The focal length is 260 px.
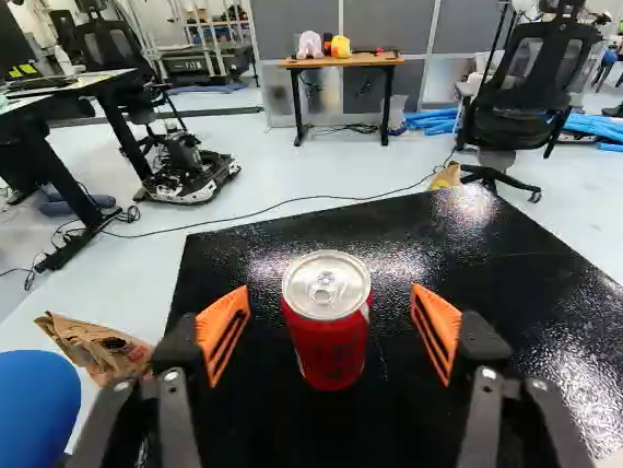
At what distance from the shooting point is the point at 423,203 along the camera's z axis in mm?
395

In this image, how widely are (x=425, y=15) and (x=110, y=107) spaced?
2607 mm

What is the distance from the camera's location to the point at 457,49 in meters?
2.445

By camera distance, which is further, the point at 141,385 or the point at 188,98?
the point at 188,98

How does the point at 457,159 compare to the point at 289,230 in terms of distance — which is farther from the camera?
the point at 457,159

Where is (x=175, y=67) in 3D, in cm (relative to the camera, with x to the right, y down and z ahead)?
(-224.3, -275.9, 452.6)

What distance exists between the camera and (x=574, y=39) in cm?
109.1

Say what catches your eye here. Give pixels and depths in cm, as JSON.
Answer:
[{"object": "brown bag", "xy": [100, 346], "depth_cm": 79.0}, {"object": "red can", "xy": [330, 346], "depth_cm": 15.7}]

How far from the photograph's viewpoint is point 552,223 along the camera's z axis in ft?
4.884

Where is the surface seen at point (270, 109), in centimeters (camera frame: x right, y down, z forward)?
(-45.9, -141.3, 306.2)

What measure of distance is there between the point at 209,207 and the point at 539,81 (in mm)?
2058

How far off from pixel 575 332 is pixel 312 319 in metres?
0.256

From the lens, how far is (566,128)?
2.256 m

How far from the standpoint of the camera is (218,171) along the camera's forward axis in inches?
80.47

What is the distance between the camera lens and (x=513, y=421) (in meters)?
0.100

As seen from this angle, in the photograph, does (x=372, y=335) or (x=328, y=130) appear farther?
(x=328, y=130)

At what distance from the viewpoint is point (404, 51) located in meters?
2.481

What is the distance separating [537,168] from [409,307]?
2517 mm
